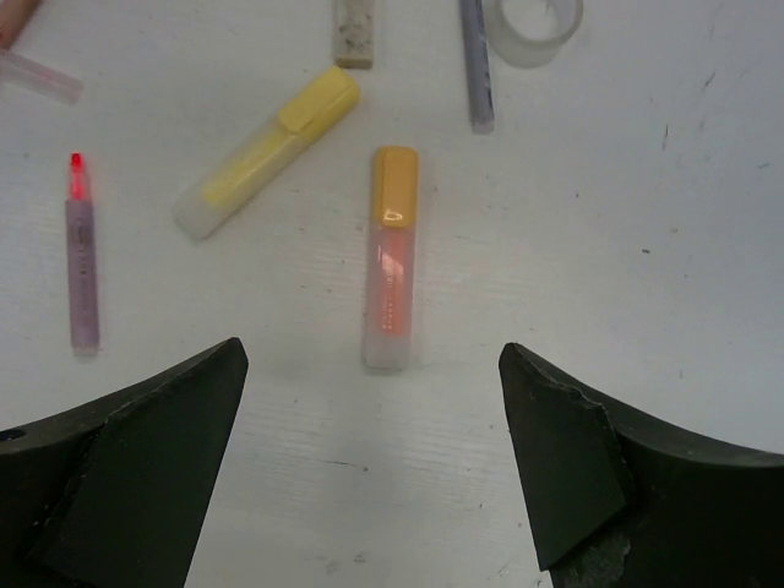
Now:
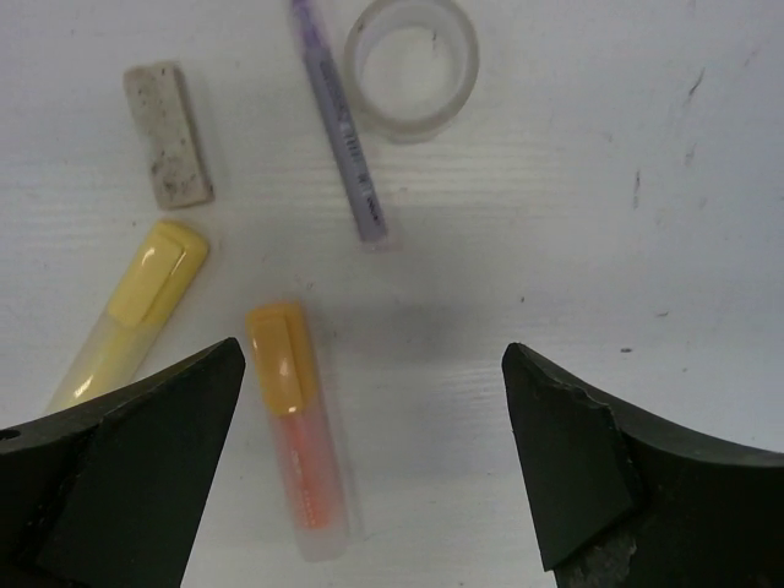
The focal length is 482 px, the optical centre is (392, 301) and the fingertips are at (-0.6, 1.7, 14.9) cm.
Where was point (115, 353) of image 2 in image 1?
[268, 151]
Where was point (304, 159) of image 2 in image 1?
[443, 58]
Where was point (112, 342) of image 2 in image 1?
[270, 141]
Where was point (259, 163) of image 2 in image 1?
[410, 53]
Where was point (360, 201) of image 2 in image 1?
[482, 89]
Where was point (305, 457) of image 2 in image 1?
[397, 267]
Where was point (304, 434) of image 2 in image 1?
[401, 246]
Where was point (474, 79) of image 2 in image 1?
[576, 28]
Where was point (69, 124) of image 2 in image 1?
out of view
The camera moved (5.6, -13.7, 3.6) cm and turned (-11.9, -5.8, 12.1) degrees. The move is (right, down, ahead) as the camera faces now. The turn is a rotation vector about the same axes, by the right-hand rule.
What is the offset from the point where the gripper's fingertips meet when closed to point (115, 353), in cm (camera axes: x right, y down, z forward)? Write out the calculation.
In image 1: (268, 151)
Lens distortion: small
Without the rotation = (268, 151) rotated by (11.9, 5.8, -12.1) degrees = (269, 65)
Shift in y = 65 - 353 = -288 px
Pixels from centre = 65 - 301 = -236 px
Depth = (focal length * move down - pixels from centre * move ahead) / shift = (482 * (-13.7) - (-236) * 3.6) / (-288) = (-6603.4 - (-849.6)) / (-288) = -5753.8 / (-288) = 20.0 cm
Right of the camera = (x - centre x) * depth / focal length = (115 - 392) * 20.0 / 482 = -11.5 cm
Down from the camera = (y - centre y) * depth / focal length = (353 - 301) * 20.0 / 482 = 2.2 cm
Offset = (right, down, depth) - fingertips = (-11.5, 2.2, 20.0) - (-0.6, 1.7, 14.9) = (-10.9, 0.5, 5.1) cm
If I closed now, would that point be between the fingertips? no
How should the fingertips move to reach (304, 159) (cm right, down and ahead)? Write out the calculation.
In image 1: (443, 58)
Lens distortion: small
Without the rotation = (443, 58) rotated by (11.9, 5.8, -12.1) degrees = (432, -100)
Shift in y = -100 - 159 = -259 px
Pixels from centre = -100 - 301 = -401 px
Depth = (focal length * move down - pixels from centre * move ahead) / shift = (482 * (-13.7) - (-401) * 3.6) / (-259) = (-6603.4 - (-1443.6)) / (-259) = -5159.8 / (-259) = 19.9 cm
Right of the camera = (x - centre x) * depth / focal length = (304 - 392) * 19.9 / 482 = -3.6 cm
Down from the camera = (y - centre y) * depth / focal length = (159 - 301) * 19.9 / 482 = -5.9 cm
Offset = (right, down, depth) - fingertips = (-3.6, -5.9, 19.9) - (-0.6, 1.7, 14.9) = (-3.0, -7.6, 5.0) cm
If I closed now, would that point be between the fingertips? no
